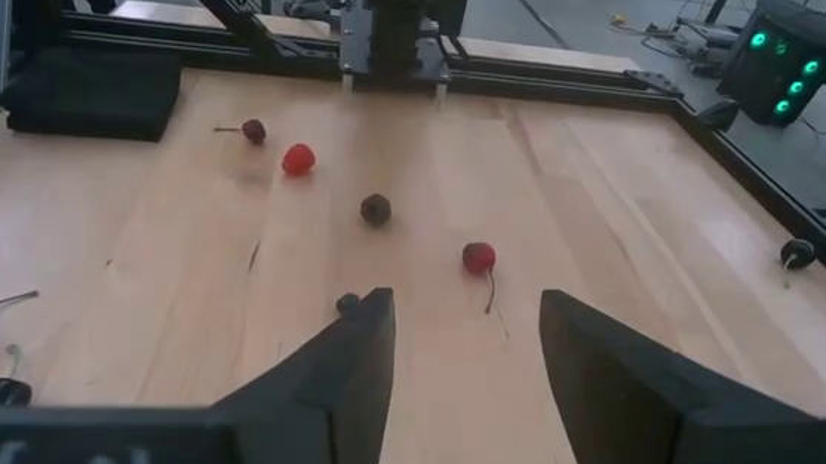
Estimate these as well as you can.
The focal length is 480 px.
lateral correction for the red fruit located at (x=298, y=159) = Left 11 centimetres
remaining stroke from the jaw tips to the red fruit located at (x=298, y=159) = 30 centimetres
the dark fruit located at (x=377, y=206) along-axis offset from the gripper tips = 25 centimetres
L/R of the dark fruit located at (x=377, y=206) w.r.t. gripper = Left
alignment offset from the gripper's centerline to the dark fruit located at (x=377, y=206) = Left 4 centimetres, then down 5 centimetres
